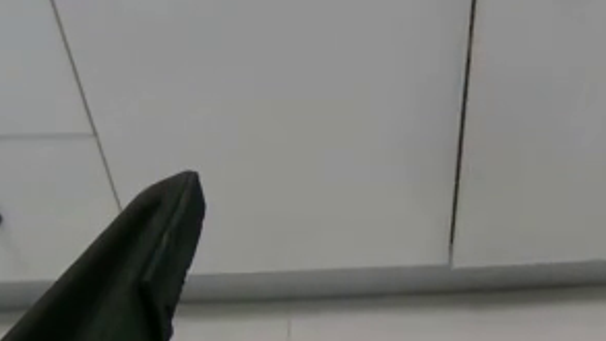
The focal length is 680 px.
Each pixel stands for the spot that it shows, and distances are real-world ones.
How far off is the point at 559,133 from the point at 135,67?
1.427 feet

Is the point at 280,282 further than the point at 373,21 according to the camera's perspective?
Yes

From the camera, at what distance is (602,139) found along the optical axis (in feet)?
2.319

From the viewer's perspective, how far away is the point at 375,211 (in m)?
0.789

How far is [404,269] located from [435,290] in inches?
2.73

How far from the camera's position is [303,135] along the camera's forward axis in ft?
2.417

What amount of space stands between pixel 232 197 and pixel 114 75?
175 mm

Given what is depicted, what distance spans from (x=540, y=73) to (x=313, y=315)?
0.445 meters

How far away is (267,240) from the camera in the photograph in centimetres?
82.2

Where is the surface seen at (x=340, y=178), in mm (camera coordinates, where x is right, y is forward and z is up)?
(44, 765, -11)

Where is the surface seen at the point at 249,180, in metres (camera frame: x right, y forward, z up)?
(-0.055, 0.775, -0.014)

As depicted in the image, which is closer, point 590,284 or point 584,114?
point 584,114

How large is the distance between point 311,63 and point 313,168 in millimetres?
125

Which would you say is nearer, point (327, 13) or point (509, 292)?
point (327, 13)

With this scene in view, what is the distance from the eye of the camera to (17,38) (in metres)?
0.704

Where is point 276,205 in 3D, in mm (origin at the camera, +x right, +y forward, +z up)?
(-27, 791, -42)

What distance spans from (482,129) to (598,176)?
0.153 m

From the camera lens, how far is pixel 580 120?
0.696m

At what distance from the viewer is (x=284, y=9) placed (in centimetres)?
66.1

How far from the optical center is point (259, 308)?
36.74 inches

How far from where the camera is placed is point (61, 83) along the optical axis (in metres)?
0.727
